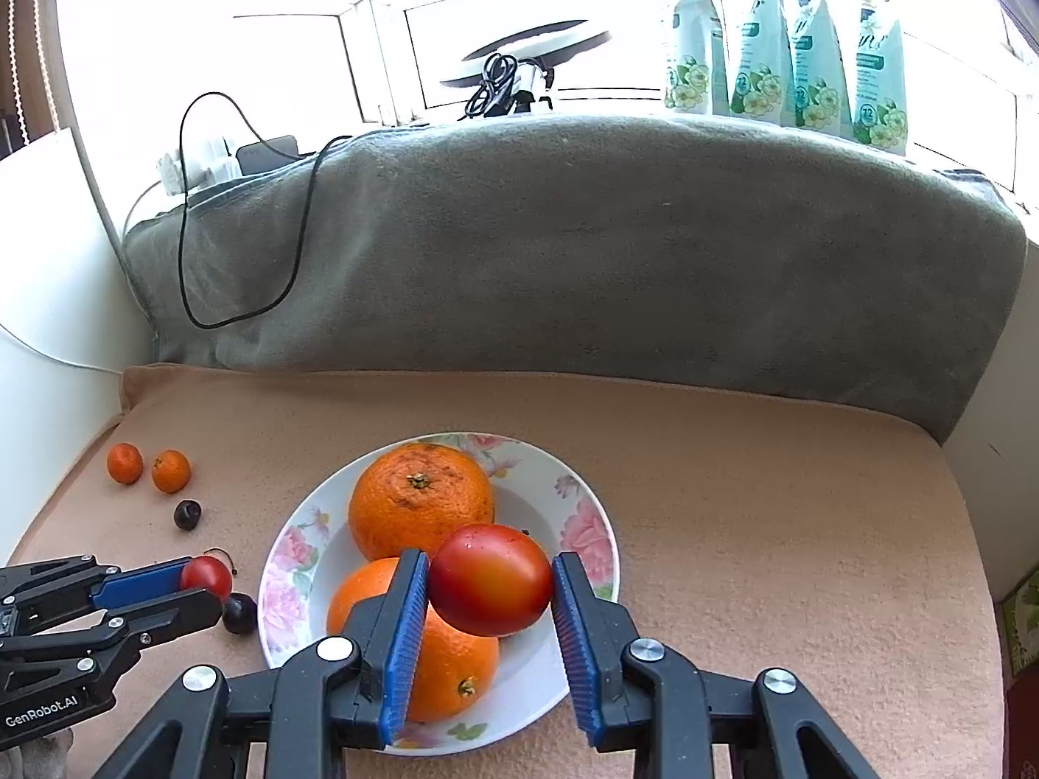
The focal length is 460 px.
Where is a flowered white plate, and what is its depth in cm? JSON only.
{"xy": [540, 497], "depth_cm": 23.7}
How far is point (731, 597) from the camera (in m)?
0.19
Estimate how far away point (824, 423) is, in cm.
24.4
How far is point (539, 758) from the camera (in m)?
0.16
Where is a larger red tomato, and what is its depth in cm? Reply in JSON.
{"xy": [487, 573], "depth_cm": 11.0}
